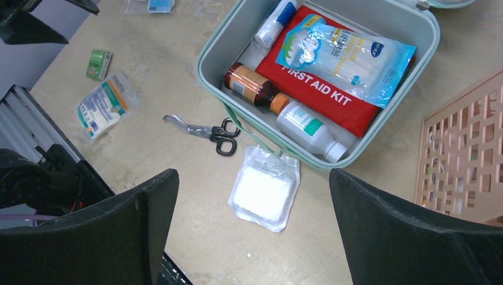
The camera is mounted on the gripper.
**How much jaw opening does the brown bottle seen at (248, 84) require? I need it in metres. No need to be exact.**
~0.04 metres

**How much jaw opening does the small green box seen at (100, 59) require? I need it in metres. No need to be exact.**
~0.04 metres

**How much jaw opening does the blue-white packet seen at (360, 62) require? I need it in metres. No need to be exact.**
~0.07 metres

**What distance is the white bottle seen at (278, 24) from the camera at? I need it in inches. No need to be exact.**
~16 inches

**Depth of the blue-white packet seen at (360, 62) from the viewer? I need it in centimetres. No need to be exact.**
~35 centimetres

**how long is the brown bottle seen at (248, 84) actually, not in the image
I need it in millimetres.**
~101 millimetres

